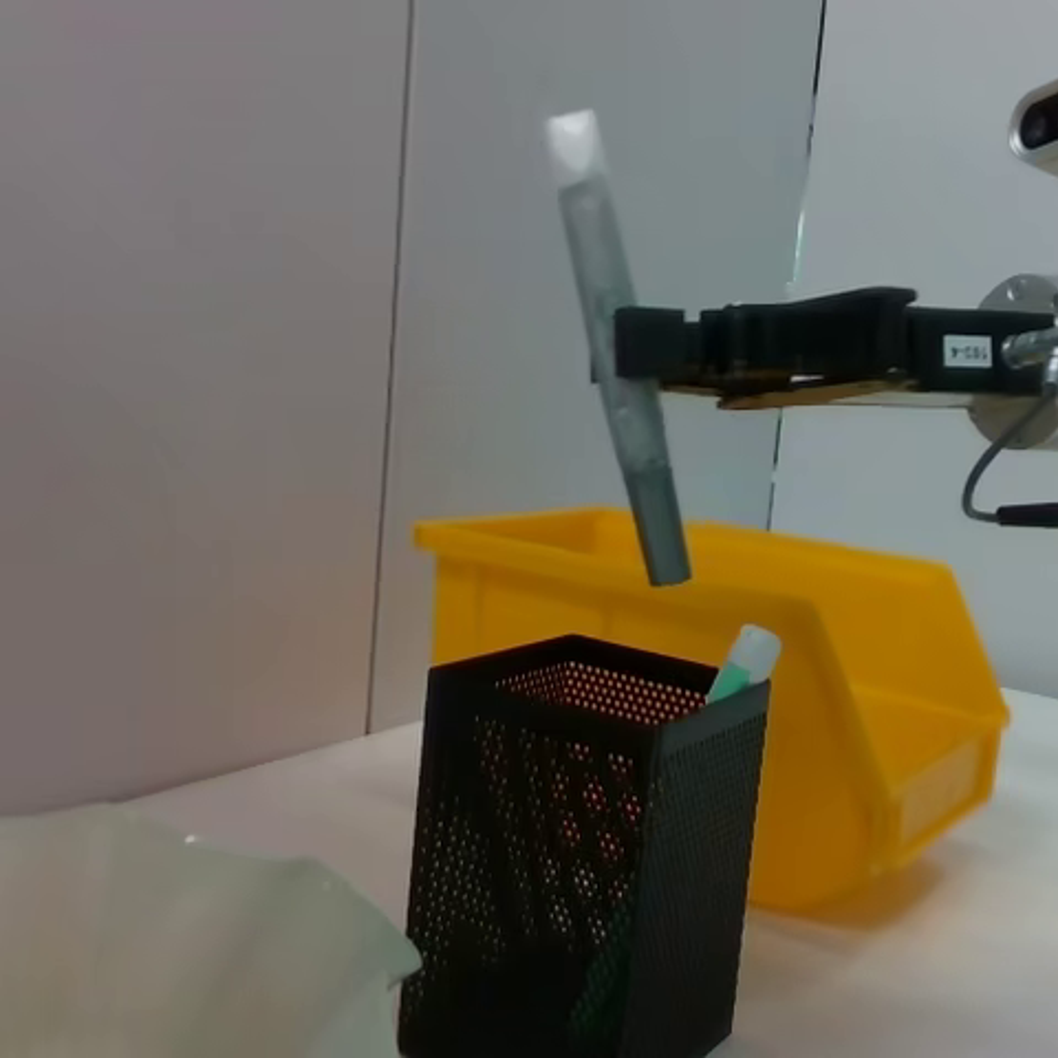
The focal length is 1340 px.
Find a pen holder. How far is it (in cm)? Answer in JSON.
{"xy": [589, 794], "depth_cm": 34.2}
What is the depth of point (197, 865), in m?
0.375
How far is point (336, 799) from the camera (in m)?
0.574
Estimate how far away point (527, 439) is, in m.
0.737
